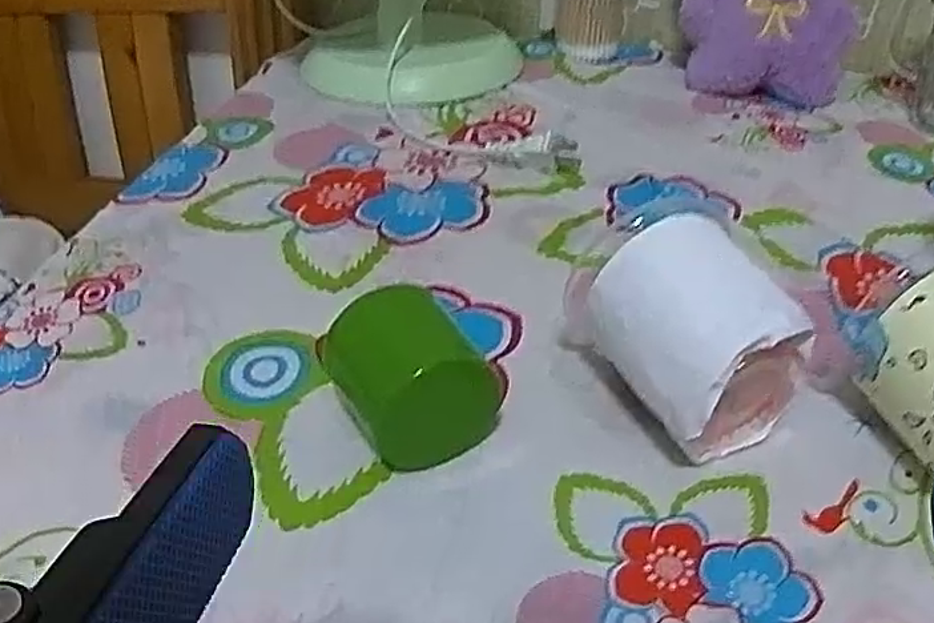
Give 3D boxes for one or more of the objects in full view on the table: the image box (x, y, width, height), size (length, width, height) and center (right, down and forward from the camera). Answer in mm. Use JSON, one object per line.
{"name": "green cup", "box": [319, 285, 183, 186], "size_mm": [50, 45, 48], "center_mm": [-21, 28, 295]}

